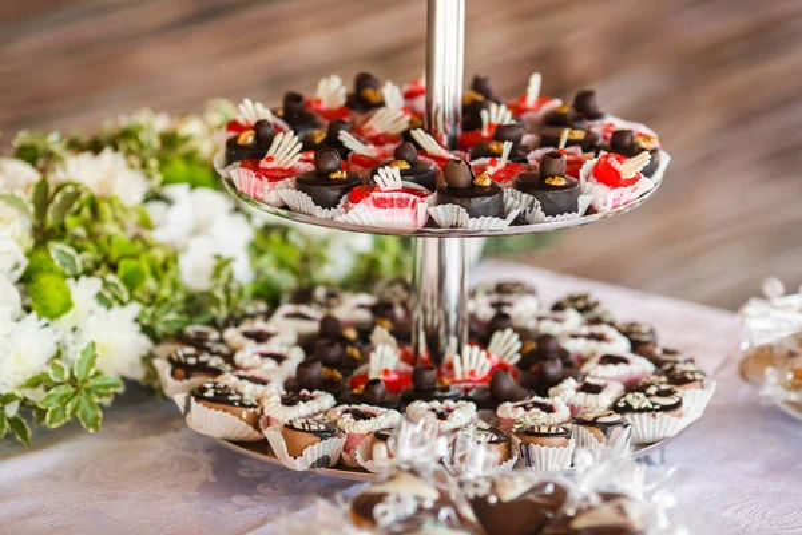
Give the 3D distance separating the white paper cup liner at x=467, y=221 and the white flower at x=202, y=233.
27.3 centimeters
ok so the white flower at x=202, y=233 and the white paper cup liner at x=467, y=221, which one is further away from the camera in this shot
The white flower
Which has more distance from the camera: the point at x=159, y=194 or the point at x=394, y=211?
The point at x=159, y=194
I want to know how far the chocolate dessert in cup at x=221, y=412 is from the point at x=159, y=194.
23.8 centimeters
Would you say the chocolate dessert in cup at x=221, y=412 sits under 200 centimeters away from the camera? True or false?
True
